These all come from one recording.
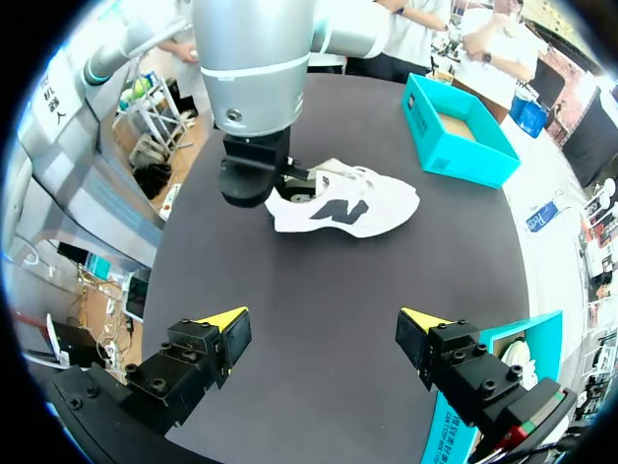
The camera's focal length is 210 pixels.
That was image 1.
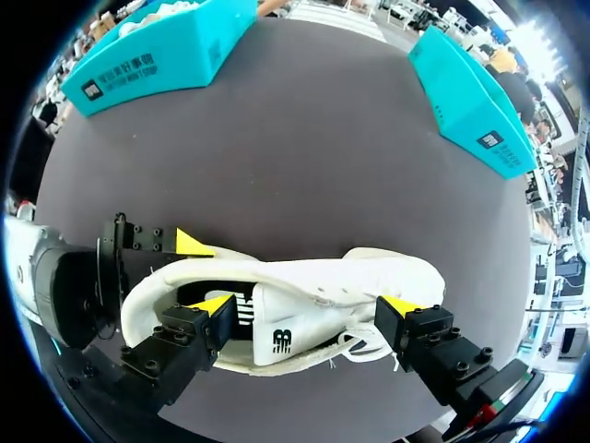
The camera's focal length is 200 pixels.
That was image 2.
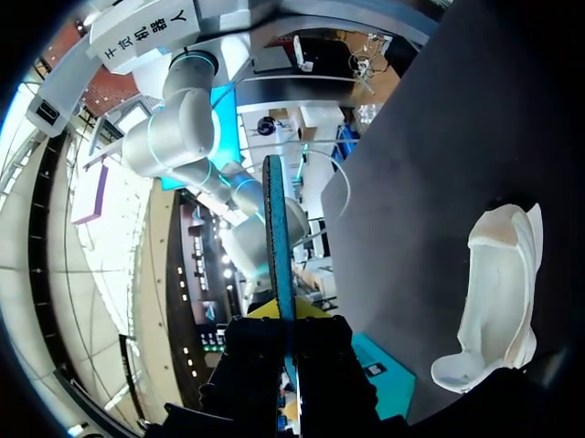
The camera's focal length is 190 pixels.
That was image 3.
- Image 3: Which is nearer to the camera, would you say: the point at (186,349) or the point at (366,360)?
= point at (366,360)
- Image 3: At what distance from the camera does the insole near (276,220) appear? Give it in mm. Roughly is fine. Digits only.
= 89
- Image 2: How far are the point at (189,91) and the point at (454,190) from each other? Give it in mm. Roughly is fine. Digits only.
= 462
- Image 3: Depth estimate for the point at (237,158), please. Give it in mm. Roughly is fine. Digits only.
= 1266
